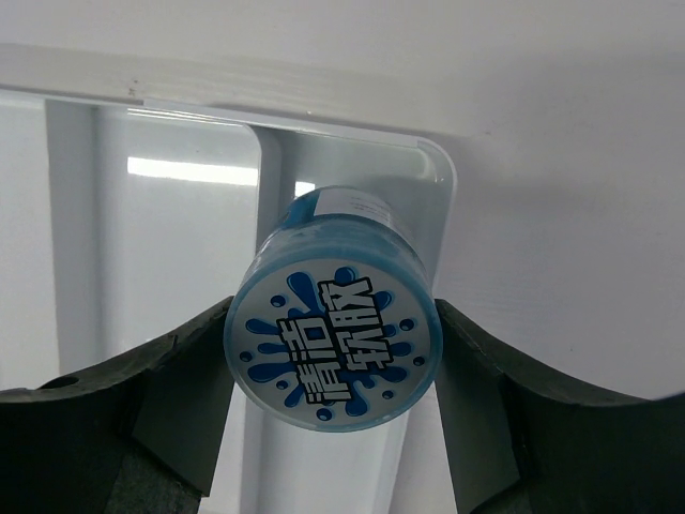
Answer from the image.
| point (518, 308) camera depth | 226 mm. |
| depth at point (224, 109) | 207 mm. |
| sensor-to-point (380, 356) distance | 119 mm. |
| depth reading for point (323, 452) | 251 mm. |
